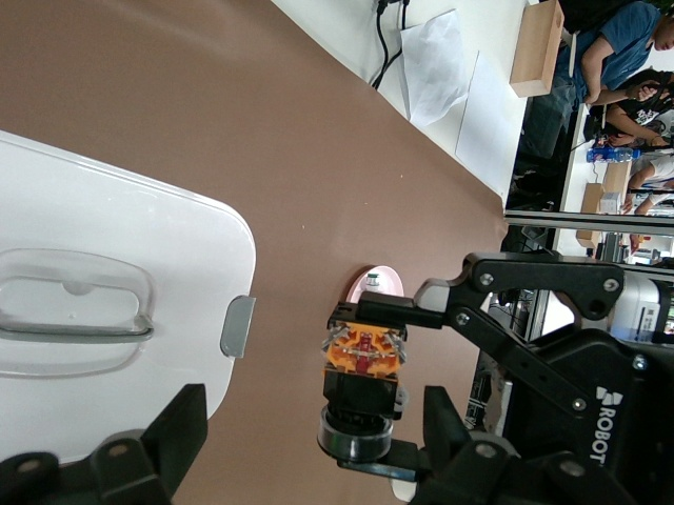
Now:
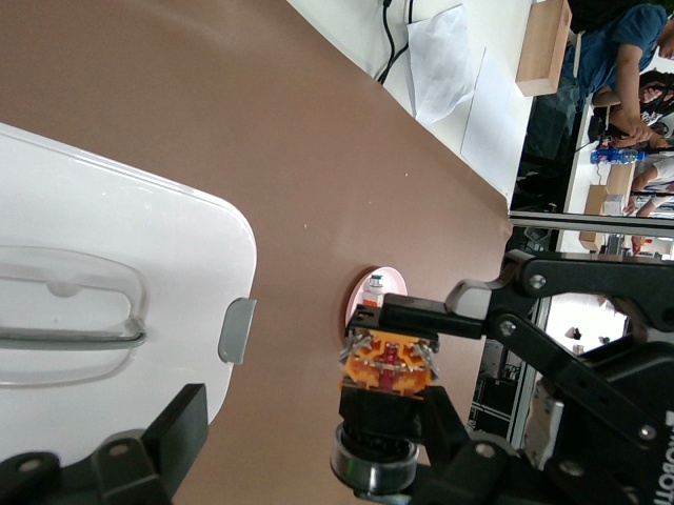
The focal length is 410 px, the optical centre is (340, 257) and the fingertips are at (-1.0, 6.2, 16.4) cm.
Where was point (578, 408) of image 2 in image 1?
[523, 386]
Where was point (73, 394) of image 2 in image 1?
[87, 385]
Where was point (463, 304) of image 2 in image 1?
[426, 299]
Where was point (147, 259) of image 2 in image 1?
[153, 259]
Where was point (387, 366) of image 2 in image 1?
[362, 352]
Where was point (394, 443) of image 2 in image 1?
[370, 419]
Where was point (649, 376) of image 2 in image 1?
[582, 357]
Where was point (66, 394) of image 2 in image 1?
[81, 385]
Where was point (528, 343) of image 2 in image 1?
[478, 331]
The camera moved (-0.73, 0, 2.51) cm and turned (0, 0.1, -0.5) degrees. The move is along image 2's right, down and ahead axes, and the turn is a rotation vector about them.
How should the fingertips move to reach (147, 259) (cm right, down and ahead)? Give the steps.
In image 1: (153, 259)
Lens distortion: small
Without the rotation = (153, 259) rotated by (0, -0.1, 0.5) degrees = (152, 257)
Shift in x = 152 − 147 = 5 px, too small to triangulate
Depth ≈ 32.2 cm
Right of the camera = (x − centre x) × depth / focal length = (147 − 340) × 32.2 / 410 = -15.2 cm
Down from the camera = (y − centre y) × depth / focal length = (259 − 257) × 32.2 / 410 = 0.2 cm
Offset = (right, down, depth) − fingertips = (-15.2, 0.2, 32.2) − (-1.0, 6.2, 16.4) = (-14.2, -6.0, 15.8) cm
Between the fingers? no
